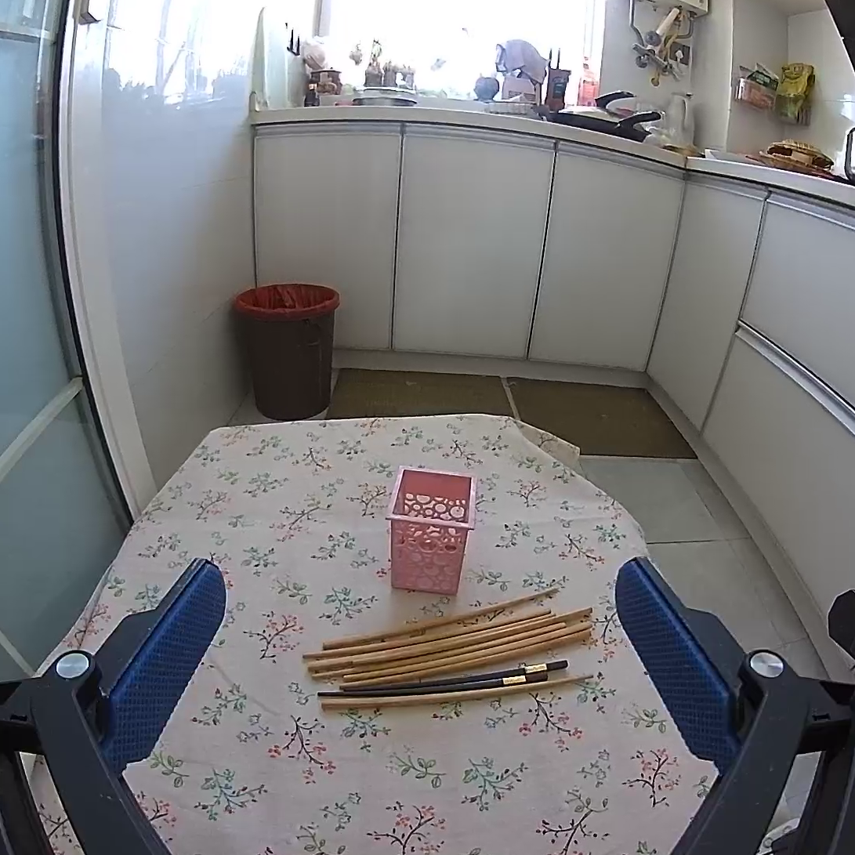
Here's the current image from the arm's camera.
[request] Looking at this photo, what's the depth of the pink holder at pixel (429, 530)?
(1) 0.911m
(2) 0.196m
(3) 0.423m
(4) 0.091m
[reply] 3
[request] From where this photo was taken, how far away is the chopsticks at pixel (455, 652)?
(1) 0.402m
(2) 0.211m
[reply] 1
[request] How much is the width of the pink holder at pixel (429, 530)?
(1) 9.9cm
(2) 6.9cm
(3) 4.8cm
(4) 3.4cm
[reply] 2
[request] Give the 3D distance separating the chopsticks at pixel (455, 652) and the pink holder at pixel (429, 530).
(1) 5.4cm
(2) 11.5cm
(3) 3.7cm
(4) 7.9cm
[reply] 2
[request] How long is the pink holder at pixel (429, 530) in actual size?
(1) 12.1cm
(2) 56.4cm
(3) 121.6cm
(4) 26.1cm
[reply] 1
